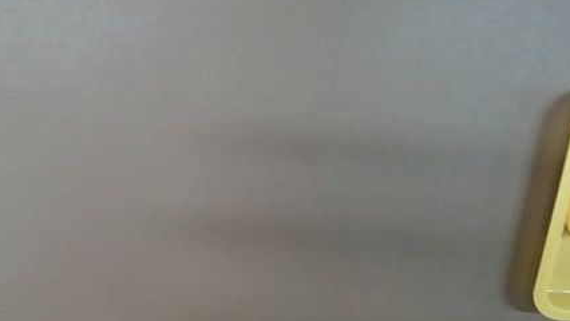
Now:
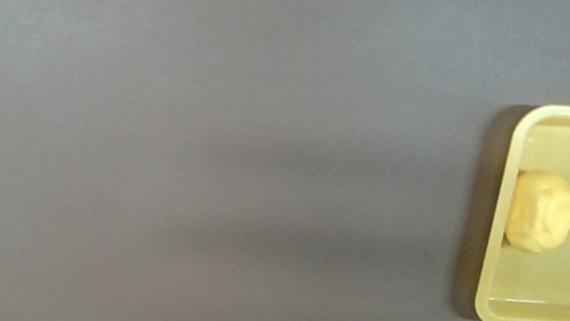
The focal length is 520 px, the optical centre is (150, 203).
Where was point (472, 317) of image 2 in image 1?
[530, 310]
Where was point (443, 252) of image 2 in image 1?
[499, 243]
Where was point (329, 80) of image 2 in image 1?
[380, 70]
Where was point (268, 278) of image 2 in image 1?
[317, 273]
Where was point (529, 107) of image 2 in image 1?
out of view
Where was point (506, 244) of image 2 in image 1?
[567, 234]
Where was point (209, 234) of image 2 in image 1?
[256, 229]
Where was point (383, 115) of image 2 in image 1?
[436, 104]
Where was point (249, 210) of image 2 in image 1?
[297, 204]
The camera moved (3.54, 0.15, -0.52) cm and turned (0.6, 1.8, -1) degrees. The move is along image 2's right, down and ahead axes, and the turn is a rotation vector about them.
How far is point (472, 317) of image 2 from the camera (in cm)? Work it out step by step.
In image 1: (530, 310)
Lens distortion: small
Without the rotation = (530, 310) rotated by (-0.6, -1.8, 1) degrees = (504, 320)
Disparity in x = 504 - 472 = 32 px
Pixels from centre = 504 - 150 = 354 px
Depth = (focal length · move right - pixels from centre · move ahead) / disparity = (520 · 3.54 - 354 · (-0.52)) / 32 = (1840.8 - (-184.08)) / 32 = 2024.88 / 32 = 63.3 cm
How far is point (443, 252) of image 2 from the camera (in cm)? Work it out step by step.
In image 1: (499, 243)
Lens distortion: small
Without the rotation = (499, 243) rotated by (-0.6, -1.8, 1) degrees = (475, 253)
Disparity in x = 475 - 443 = 32 px
Pixels from centre = 475 - 150 = 325 px
Depth = (focal length · move right - pixels from centre · move ahead) / disparity = (520 · 3.54 - 325 · (-0.52)) / 32 = (1840.8 - (-169)) / 32 = 2009.8 / 32 = 62.8 cm
